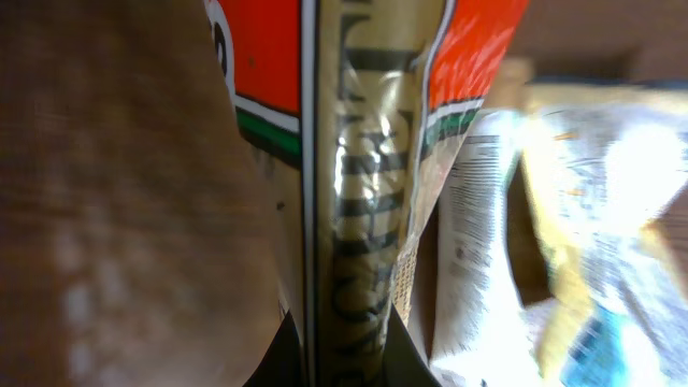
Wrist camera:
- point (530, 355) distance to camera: 23 centimetres
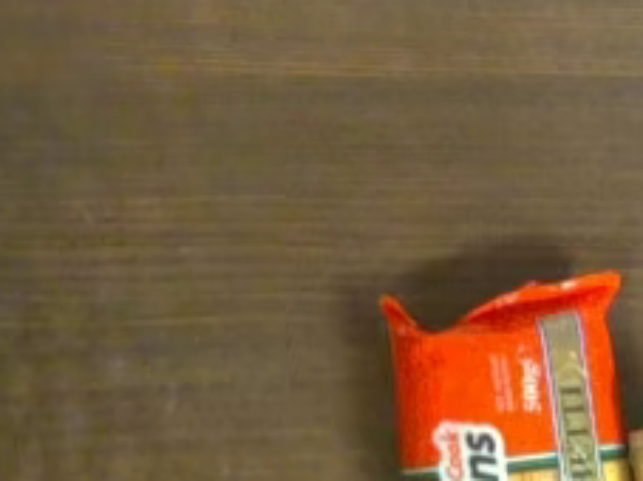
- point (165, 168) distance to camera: 40 centimetres
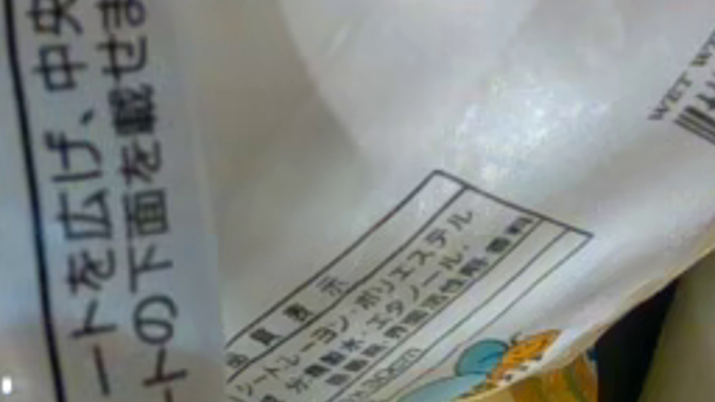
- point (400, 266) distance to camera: 9 centimetres
